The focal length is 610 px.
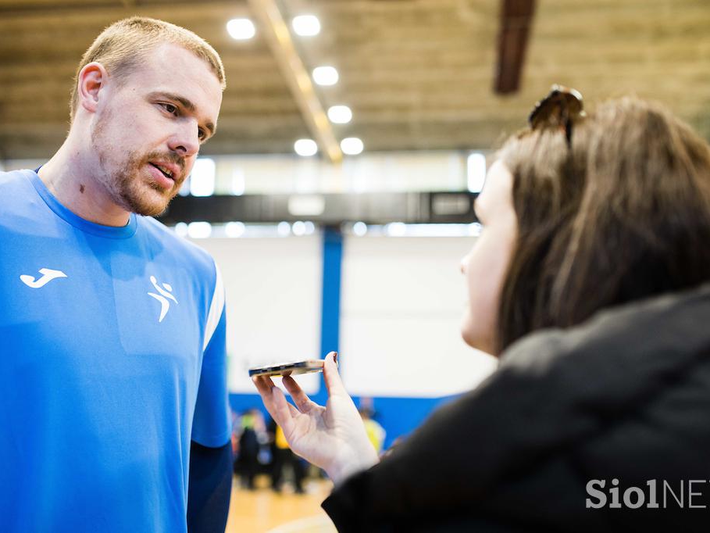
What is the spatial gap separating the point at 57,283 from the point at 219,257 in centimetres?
1108

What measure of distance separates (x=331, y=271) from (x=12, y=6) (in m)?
6.51

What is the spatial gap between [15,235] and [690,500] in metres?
1.22

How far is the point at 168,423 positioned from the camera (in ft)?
4.44

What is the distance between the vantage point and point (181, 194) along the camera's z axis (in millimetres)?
11736

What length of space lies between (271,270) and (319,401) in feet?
9.08

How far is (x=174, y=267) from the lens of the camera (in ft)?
5.08

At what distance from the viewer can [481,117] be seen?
1041 centimetres

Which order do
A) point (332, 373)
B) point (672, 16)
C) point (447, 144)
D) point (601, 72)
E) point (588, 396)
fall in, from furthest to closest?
point (447, 144) → point (601, 72) → point (672, 16) → point (332, 373) → point (588, 396)

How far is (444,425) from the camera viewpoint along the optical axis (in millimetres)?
654

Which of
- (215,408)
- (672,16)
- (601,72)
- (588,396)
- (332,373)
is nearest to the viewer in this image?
(588,396)

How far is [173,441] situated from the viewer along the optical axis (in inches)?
53.8

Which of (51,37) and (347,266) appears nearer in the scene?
(51,37)

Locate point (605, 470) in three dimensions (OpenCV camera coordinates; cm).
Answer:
(25, 20, 60)

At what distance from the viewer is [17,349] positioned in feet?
3.78

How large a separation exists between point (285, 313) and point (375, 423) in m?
2.94

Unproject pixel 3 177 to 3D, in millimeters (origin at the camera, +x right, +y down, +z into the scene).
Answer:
(-741, -187, 1295)

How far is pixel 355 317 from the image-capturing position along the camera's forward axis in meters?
11.7

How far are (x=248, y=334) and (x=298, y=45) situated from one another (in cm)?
601

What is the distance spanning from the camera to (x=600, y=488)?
60cm

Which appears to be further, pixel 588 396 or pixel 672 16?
pixel 672 16

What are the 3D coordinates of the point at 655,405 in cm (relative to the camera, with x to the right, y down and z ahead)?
(30, 14, 60)

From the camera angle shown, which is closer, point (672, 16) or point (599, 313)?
point (599, 313)
